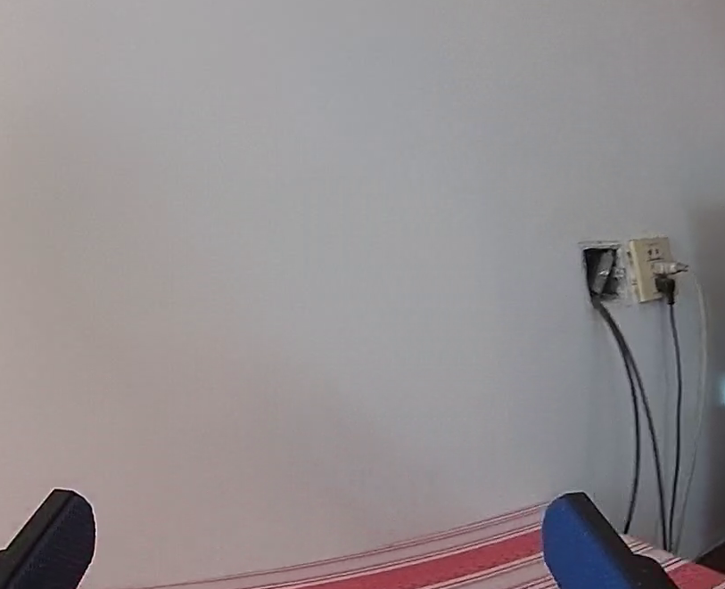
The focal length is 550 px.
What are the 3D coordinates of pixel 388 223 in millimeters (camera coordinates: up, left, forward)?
(74, -27, 570)

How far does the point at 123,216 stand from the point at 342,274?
0.731 ft

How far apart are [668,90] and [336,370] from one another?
2.256 ft

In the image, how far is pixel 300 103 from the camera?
21.74 inches

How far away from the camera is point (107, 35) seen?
1.617 ft

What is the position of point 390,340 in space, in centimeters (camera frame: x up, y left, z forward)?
(-4.7, -2.8, 56.0)

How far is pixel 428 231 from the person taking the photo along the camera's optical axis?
1.915ft

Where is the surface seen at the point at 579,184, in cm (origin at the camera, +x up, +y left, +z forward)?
(14.2, -27.6, 65.6)

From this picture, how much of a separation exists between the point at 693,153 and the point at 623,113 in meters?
0.161

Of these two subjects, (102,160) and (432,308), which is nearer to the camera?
(102,160)

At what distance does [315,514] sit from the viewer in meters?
0.522

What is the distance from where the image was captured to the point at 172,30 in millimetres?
515

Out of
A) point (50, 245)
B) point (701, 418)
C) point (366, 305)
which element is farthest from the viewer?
point (701, 418)

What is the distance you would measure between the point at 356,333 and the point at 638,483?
44.8 centimetres

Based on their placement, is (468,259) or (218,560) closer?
(218,560)

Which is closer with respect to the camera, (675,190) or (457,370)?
(457,370)

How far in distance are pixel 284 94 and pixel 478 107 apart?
22.8 centimetres

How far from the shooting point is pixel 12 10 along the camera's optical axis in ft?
1.508

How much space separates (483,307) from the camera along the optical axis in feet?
1.954

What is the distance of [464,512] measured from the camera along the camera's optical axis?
571 millimetres

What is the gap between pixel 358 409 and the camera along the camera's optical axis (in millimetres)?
544

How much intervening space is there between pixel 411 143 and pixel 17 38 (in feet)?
1.472

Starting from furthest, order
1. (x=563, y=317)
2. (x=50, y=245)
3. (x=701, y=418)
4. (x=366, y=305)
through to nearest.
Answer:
1. (x=701, y=418)
2. (x=563, y=317)
3. (x=366, y=305)
4. (x=50, y=245)
